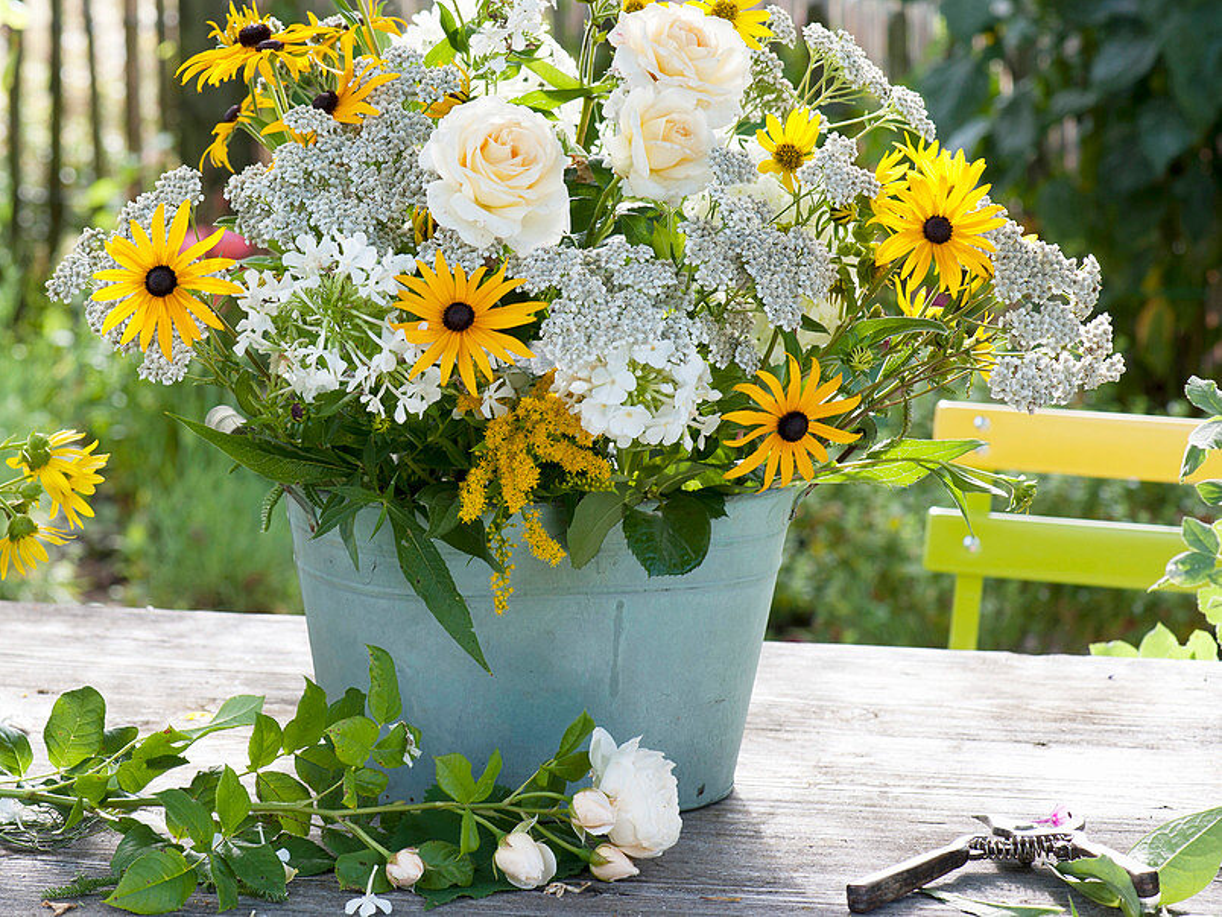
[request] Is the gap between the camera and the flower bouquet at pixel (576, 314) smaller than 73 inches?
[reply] yes
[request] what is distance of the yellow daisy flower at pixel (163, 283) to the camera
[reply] 44.5 inches
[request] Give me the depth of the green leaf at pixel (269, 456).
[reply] 47.0 inches
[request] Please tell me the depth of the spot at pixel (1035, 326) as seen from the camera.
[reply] 46.0 inches
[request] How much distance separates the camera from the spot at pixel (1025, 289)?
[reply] 45.9 inches
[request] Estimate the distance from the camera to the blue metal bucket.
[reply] 48.4 inches
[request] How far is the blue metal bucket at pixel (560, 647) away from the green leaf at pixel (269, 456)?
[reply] 7.7 inches
